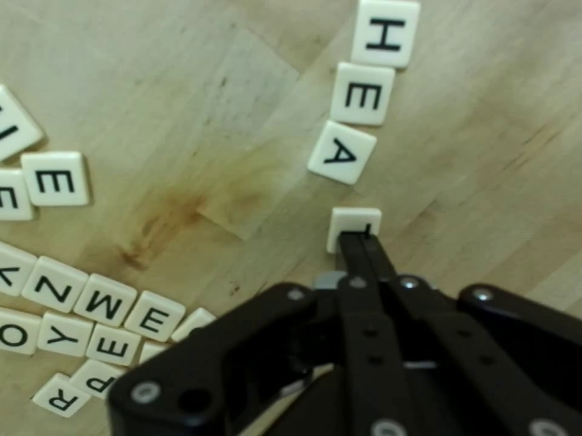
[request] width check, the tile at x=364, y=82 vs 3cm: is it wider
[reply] Nope
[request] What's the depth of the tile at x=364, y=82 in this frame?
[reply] The z-distance from the camera to the tile at x=364, y=82 is 5.7in.
